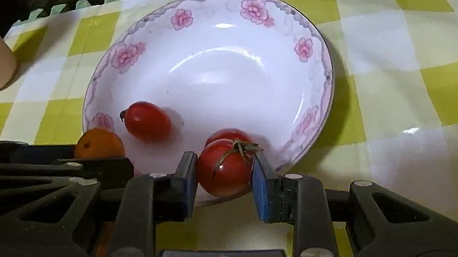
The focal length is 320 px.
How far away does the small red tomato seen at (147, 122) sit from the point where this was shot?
around 21.8 centimeters
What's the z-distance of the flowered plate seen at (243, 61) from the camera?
around 25.3 centimeters
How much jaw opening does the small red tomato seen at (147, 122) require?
around 3.4 centimeters
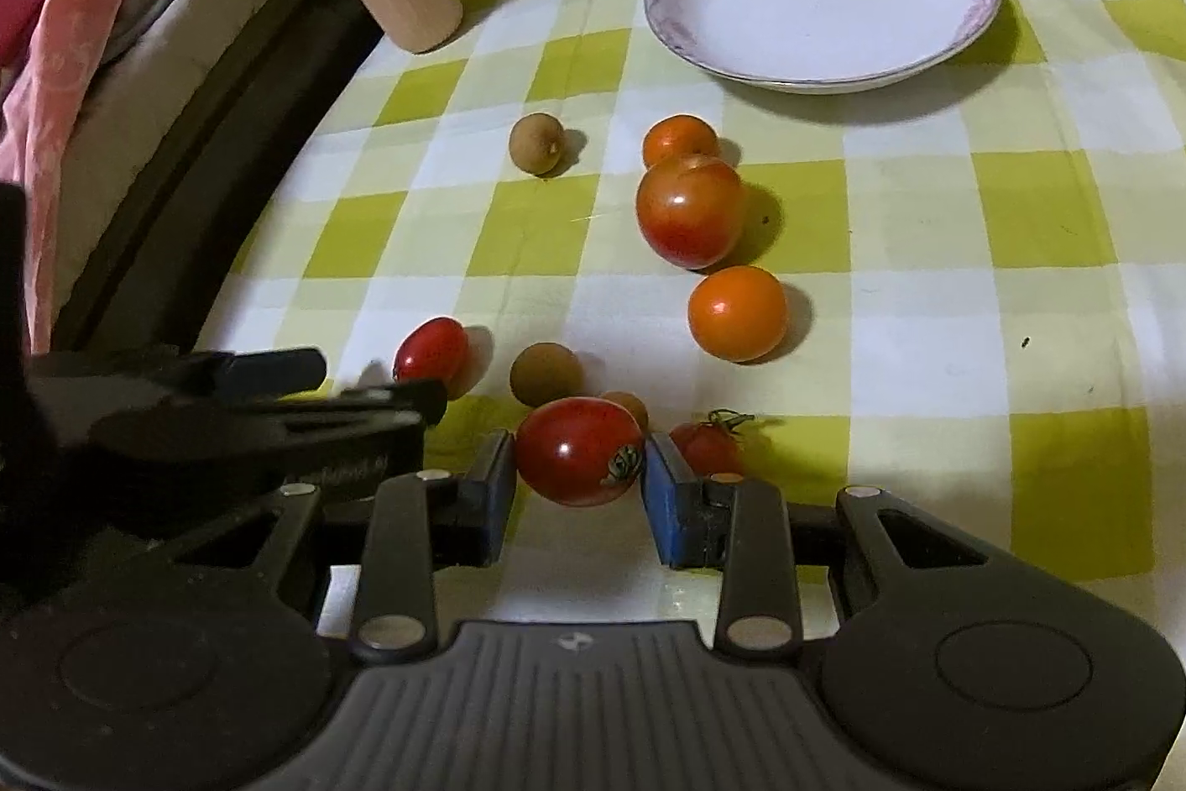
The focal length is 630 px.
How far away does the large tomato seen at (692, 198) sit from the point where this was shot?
around 21.7 centimeters
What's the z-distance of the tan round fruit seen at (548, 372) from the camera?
around 22.2 centimeters
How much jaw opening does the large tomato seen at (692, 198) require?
around 4.0 centimeters
